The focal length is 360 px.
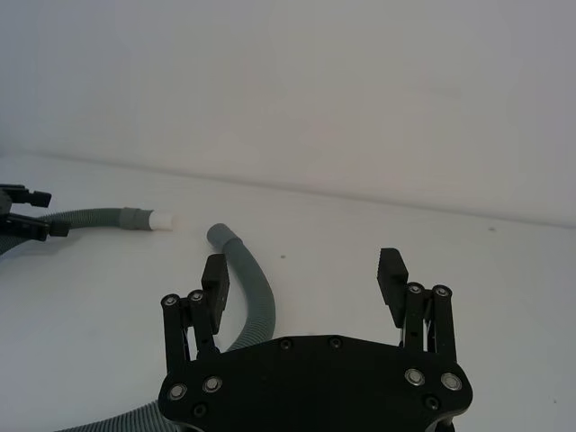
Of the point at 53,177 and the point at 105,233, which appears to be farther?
the point at 53,177

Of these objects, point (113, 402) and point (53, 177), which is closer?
point (113, 402)

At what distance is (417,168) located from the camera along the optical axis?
0.44 m

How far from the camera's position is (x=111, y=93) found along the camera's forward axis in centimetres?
53.6

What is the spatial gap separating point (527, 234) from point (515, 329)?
15.9 centimetres

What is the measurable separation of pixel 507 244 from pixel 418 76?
0.697 feet

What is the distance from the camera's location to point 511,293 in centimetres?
33.1

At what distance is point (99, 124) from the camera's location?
1.884ft

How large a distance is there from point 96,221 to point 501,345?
449 millimetres

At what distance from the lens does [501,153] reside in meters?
0.40

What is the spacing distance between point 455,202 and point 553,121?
12.9 centimetres

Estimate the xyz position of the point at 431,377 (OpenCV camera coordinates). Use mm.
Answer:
(42, 49, 105)

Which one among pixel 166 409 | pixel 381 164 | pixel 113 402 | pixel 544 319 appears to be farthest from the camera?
pixel 381 164

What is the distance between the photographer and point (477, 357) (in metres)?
0.28

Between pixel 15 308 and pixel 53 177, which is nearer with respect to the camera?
pixel 15 308

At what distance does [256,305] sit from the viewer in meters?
0.30

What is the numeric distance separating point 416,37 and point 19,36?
57.3 cm

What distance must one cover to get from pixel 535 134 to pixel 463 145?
2.76 inches

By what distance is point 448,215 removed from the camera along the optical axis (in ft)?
1.48

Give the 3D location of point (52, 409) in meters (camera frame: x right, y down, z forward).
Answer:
(-0.167, 0.137, 0.246)

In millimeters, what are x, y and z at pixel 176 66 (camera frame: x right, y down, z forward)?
(-154, -204, 480)

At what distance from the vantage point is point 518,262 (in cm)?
36.7

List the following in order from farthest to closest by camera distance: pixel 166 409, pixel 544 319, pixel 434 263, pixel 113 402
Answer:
pixel 434 263 > pixel 544 319 > pixel 113 402 > pixel 166 409
